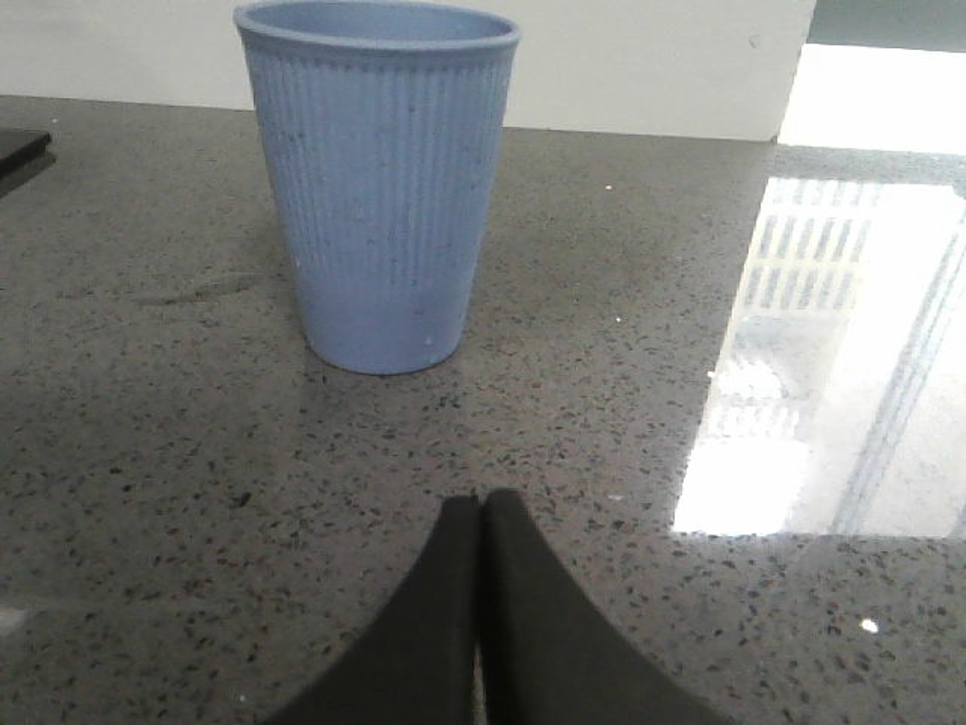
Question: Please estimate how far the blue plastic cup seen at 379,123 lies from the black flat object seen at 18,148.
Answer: The vector from the blue plastic cup seen at 379,123 to the black flat object seen at 18,148 has a length of 12.3 inches.

